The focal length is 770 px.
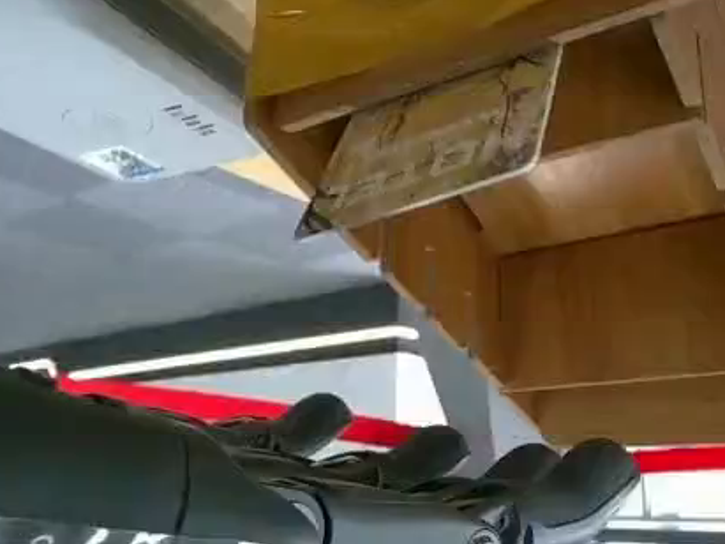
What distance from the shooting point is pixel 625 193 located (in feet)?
0.79

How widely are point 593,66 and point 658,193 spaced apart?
0.08 m

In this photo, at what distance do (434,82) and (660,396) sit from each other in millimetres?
153

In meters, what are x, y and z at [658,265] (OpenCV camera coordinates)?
(0.098, -0.002, 0.245)

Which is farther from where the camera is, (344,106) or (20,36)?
(20,36)

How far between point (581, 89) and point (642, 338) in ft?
0.34

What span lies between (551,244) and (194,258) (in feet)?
9.83

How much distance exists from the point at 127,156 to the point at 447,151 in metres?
0.20

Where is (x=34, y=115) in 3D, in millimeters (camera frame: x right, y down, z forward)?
(-114, -55, 278)

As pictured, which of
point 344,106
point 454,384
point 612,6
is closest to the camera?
point 612,6

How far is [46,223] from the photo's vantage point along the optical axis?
282.8 cm

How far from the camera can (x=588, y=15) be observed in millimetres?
142

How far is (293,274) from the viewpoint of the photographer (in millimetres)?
3345

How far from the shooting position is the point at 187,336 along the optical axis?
4.19 meters

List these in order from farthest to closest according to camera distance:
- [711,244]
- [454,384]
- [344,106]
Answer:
[454,384] > [711,244] > [344,106]

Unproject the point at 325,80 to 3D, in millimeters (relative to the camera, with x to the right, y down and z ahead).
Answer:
(-8, -45, 182)

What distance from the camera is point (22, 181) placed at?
2457 millimetres

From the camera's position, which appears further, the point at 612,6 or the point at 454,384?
the point at 454,384

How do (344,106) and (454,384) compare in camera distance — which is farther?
(454,384)

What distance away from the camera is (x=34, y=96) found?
10.49 inches

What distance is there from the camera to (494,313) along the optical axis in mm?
275

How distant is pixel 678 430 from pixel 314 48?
17.4 centimetres

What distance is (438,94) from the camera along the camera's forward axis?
164 millimetres
